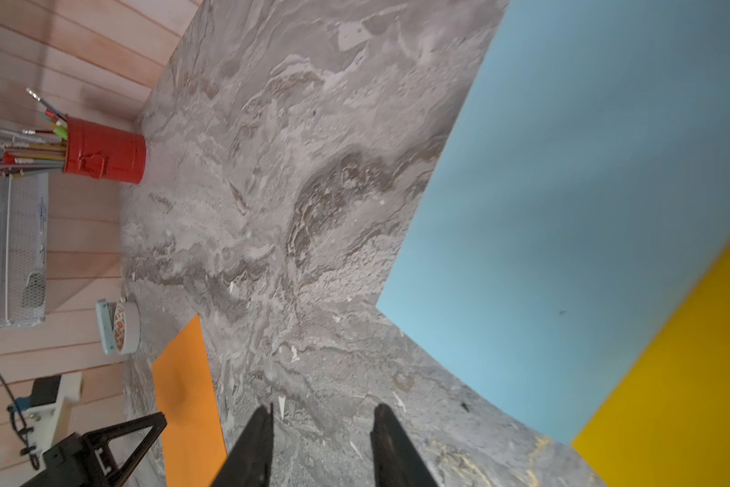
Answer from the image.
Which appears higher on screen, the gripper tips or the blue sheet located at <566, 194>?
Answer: The blue sheet located at <566, 194>.
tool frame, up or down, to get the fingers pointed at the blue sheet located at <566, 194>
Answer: Up.
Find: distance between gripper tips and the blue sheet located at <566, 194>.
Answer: 14.4 cm.
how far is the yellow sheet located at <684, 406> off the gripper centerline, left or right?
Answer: Right by 13.6 cm.
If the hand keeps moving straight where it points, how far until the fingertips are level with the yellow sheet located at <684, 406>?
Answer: 1.8 cm.
